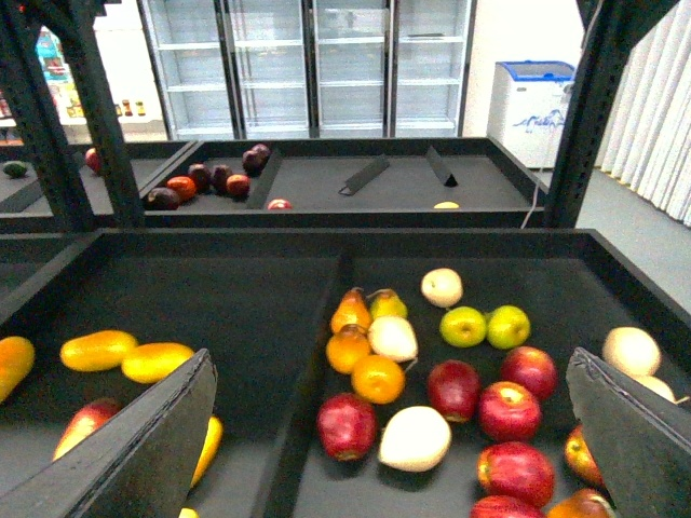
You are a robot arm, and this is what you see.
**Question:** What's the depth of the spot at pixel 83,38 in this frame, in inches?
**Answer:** 35.6

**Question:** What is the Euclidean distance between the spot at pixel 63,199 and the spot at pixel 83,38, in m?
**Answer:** 0.358

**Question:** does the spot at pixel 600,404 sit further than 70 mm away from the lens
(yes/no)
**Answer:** Yes

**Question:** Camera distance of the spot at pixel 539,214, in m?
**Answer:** 1.093

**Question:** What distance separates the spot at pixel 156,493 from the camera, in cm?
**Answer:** 7.6

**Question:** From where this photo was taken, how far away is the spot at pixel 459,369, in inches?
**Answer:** 24.7

